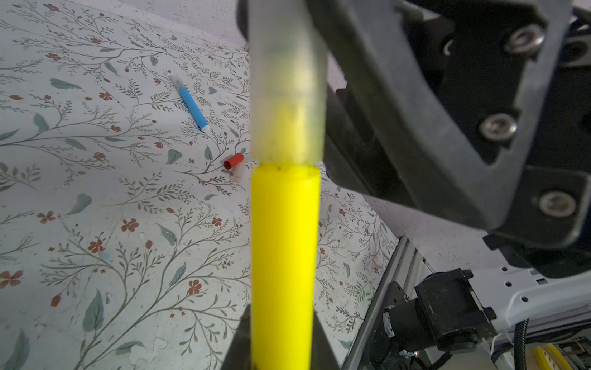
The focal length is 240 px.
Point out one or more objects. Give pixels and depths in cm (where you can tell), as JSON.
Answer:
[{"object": "pale translucent pen cap", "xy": [287, 77]}, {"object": "blue pen", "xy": [192, 106], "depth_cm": 42.5}, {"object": "red cap", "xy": [234, 161], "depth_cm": 40.6}]

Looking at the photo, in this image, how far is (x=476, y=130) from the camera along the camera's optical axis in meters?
0.07

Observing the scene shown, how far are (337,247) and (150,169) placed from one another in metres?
0.34

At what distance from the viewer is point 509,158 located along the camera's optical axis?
67 mm

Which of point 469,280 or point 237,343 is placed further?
point 469,280

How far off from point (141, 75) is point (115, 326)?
37.5 centimetres

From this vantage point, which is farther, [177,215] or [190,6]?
[190,6]

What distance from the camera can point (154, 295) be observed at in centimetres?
23.7

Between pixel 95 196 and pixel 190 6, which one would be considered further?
pixel 190 6

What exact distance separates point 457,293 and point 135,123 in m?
0.50

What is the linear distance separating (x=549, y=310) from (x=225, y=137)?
1.656 ft

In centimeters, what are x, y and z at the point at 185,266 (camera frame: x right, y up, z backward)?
(-12.8, -8.7, -27.2)

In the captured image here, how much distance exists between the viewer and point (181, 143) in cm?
37.3

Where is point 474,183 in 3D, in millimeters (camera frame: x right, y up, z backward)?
(45, 1, -64)

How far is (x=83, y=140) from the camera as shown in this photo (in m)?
0.28

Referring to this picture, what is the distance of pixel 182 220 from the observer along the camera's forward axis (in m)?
0.30

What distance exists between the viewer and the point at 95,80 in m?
0.34

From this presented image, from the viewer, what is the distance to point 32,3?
1.127 feet
